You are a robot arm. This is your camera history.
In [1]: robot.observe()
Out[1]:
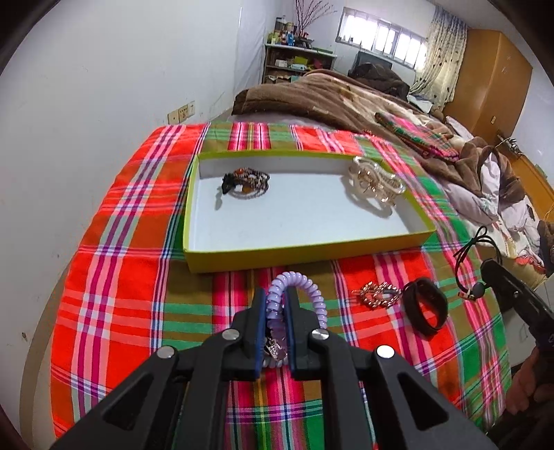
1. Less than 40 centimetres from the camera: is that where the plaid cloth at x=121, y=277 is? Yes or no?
Yes
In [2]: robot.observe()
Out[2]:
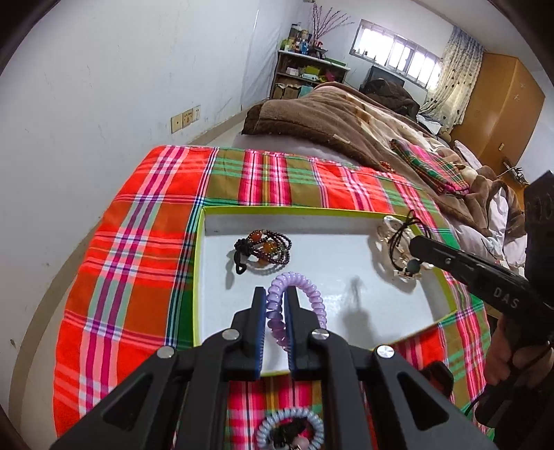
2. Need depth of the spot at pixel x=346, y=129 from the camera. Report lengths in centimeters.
About 47.7 centimetres from the camera.
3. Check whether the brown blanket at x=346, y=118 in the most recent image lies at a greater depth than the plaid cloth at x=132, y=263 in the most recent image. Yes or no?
Yes
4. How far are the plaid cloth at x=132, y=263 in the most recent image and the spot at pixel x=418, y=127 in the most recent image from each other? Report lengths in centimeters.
Around 192.0 centimetres, point to point.
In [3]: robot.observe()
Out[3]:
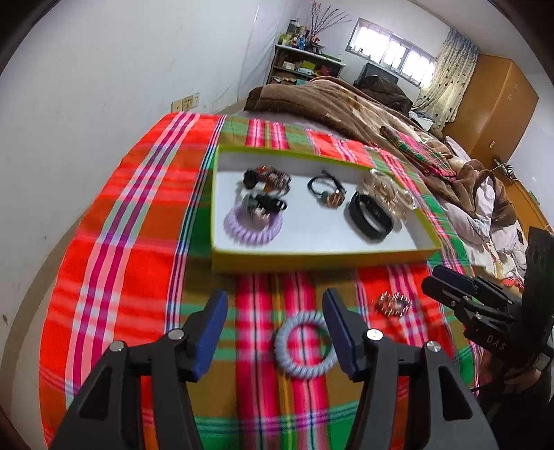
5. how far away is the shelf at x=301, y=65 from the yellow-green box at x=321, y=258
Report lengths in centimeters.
Just about 242.2 centimetres.
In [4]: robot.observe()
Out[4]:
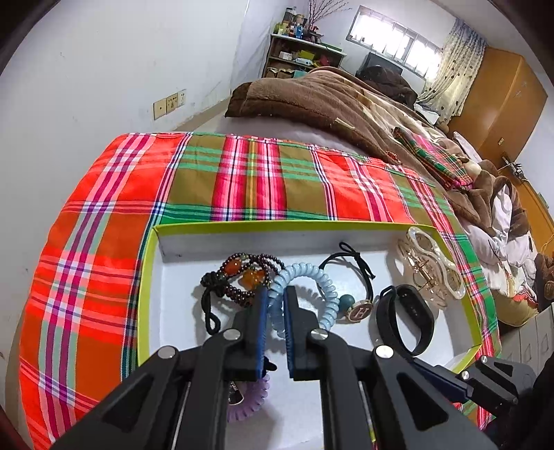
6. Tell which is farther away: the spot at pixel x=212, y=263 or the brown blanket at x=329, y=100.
The brown blanket at x=329, y=100 is further.
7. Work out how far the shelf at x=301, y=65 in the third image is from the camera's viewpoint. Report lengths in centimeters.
Looks like 170.9 centimetres.
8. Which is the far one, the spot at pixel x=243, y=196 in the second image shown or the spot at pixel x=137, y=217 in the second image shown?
Looks like the spot at pixel x=243, y=196 in the second image shown.
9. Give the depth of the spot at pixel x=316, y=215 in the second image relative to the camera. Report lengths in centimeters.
Close to 23.2 centimetres.
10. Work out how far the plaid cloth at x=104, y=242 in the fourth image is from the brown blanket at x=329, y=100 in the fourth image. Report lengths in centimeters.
approx 46.4 centimetres
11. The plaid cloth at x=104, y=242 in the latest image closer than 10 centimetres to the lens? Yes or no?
No
